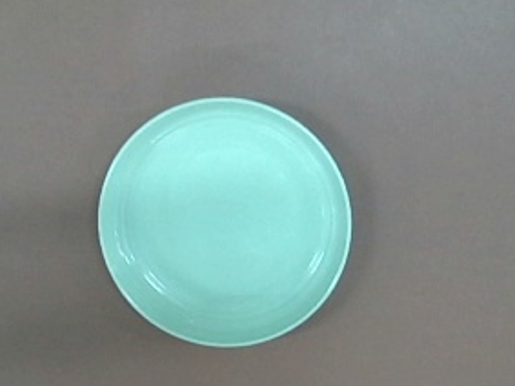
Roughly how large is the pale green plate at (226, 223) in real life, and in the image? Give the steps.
True size ≈ 19.7 cm
Edges: (99, 222), (350, 222)
Size in pixels = 350 − 99 = 251 px
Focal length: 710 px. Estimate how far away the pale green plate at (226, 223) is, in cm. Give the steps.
Distance = focal length × true size / size in pixels = 710 × 19.7 / 251 = 55.7 cm
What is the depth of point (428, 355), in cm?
59.4
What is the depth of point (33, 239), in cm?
58.3
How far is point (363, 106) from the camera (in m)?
0.554
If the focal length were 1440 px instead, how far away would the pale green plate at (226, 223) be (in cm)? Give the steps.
Distance = focal length × true size / size in pixels = 1440 × 19.7 / 251 = 113.0 cm
